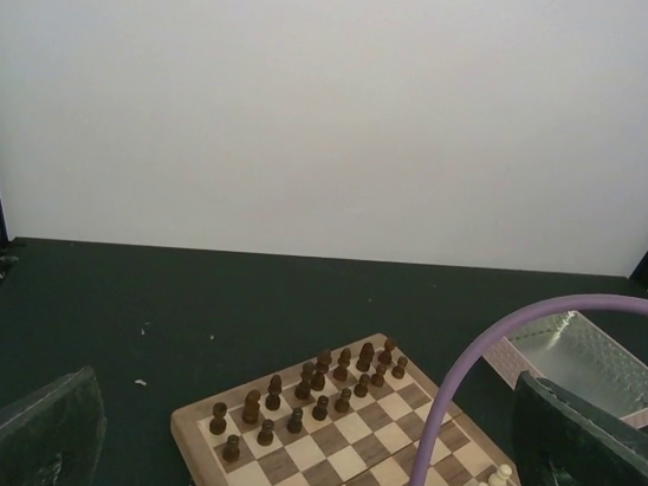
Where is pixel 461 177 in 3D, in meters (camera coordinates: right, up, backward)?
(0.229, 0.108, -0.781)

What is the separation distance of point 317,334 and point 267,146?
0.285 meters

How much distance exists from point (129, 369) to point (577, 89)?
756 millimetres

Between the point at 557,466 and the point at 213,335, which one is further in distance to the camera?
the point at 213,335

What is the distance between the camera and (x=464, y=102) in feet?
2.325

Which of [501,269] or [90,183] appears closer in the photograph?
[90,183]

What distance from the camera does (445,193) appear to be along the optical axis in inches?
31.23

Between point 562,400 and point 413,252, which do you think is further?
point 413,252

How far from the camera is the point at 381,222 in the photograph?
31.57 inches

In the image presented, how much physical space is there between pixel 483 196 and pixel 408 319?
0.270 metres

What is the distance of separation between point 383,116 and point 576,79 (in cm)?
30.6

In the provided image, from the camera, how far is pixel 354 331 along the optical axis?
25.49 inches

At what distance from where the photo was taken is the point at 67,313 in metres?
0.571

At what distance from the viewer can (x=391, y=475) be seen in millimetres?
448

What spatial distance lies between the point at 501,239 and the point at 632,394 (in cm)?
32.3

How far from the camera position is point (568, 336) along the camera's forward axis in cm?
72.1

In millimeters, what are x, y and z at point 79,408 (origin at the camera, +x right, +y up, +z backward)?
(-46, -31, -85)

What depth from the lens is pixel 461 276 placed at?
0.829m

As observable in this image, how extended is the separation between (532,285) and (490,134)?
0.294 meters

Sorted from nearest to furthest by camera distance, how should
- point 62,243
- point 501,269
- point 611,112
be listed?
point 62,243, point 611,112, point 501,269

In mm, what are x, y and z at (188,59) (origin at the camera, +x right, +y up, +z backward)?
(-180, 243, -607)

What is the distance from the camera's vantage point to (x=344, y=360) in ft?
1.720

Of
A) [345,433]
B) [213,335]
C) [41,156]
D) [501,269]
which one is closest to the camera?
[345,433]
